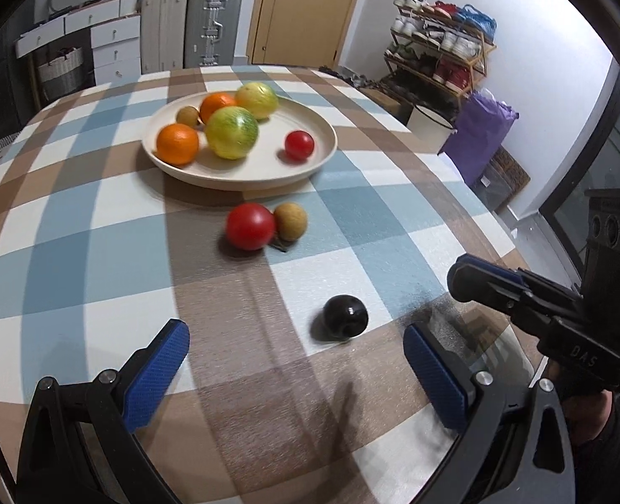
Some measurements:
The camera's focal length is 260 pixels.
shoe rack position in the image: <441, 65>
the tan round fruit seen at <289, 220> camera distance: 16.9 centimeters
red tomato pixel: <250, 226>
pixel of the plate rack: Not in this picture
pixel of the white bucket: <431, 121>
